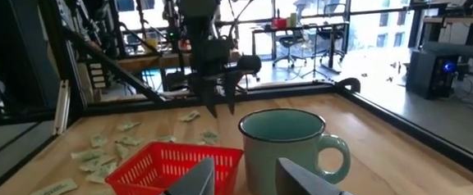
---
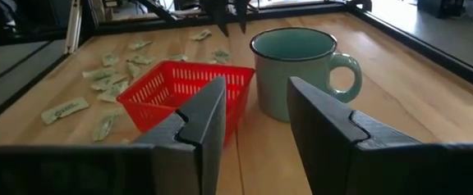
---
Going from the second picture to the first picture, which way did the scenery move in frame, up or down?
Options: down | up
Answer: down
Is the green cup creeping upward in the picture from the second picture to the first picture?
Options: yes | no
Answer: no
